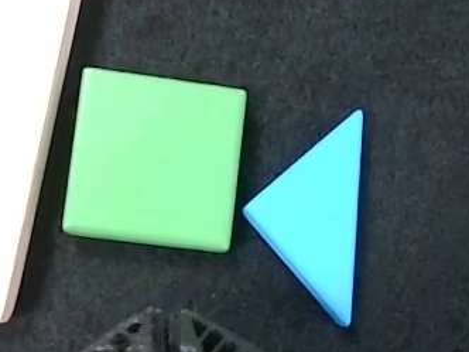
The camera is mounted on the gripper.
**Question:** If something struck the green square on its left as seen in the photo, would the green square move toward the edge or the middle of the frame?
**Answer:** the middle

**Question:** If you stood in front of the camera looking at it, would the green square be on your left?
**Answer:** no

